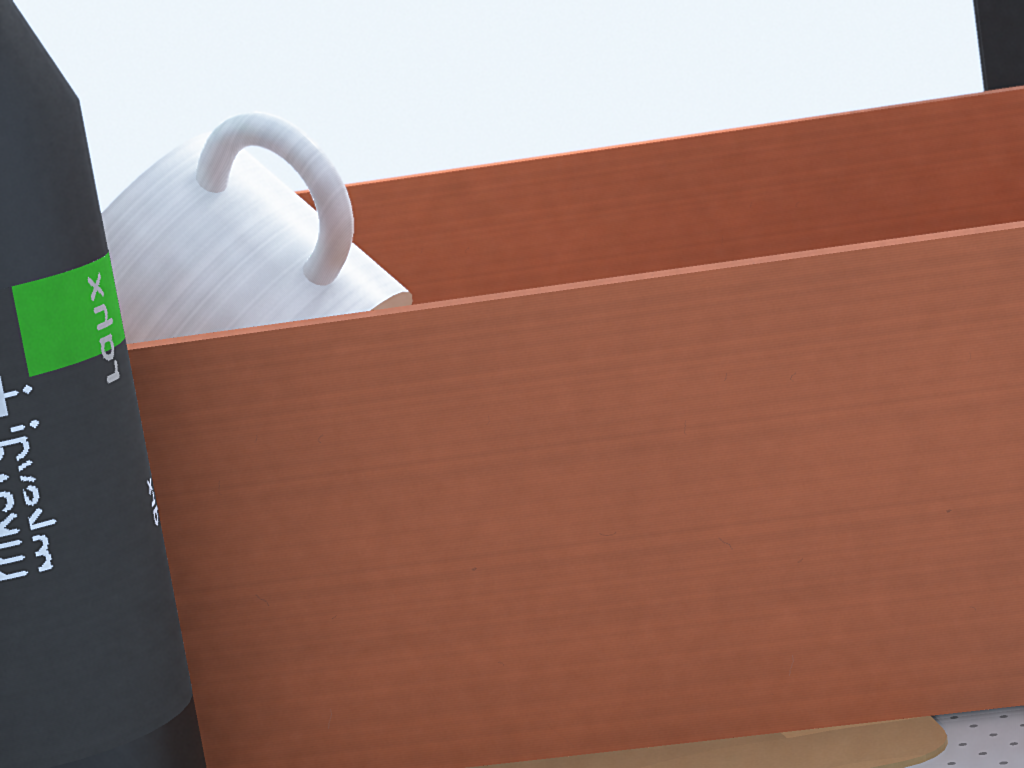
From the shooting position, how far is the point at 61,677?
595 millimetres

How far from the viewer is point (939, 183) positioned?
3.005 feet

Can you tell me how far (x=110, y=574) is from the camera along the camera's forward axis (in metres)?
0.60

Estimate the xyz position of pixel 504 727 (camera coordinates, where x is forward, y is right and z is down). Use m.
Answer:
(0.668, -0.002, 0.088)

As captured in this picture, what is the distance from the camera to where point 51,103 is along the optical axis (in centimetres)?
59.0

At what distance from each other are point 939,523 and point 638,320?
9.0cm

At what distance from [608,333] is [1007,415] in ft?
0.33

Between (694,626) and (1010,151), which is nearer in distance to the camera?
(694,626)

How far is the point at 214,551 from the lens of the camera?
2.188 feet

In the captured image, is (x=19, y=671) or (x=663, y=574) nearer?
(x=19, y=671)

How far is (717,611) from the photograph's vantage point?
655mm

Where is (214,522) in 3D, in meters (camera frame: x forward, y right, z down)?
(0.665, -0.076, 0.035)

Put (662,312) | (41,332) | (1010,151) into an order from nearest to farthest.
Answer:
(41,332)
(662,312)
(1010,151)

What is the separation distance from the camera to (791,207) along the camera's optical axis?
3.029 ft

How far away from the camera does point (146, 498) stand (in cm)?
61.6

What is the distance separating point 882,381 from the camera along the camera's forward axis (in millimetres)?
638

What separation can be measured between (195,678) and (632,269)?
0.31 meters

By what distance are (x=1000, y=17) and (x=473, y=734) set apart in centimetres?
44.6

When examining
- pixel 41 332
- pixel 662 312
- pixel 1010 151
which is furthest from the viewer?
pixel 1010 151

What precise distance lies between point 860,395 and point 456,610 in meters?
0.12

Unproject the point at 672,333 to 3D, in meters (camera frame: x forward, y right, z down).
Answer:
(0.642, 0.039, -0.012)

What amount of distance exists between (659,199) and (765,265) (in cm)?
29.5
